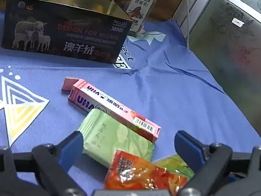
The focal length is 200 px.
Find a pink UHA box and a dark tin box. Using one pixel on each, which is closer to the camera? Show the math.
Pink UHA box: at (115, 110), depth ≈ 23.1 cm
Dark tin box: at (65, 36), depth ≈ 28.6 cm
Compare the depths: 23.1 < 28.6
Closer: pink UHA box
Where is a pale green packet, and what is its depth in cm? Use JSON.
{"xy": [115, 140], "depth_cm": 19.8}
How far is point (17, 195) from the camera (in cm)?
5.3
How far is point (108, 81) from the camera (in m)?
0.302
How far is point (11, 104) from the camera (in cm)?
19.1
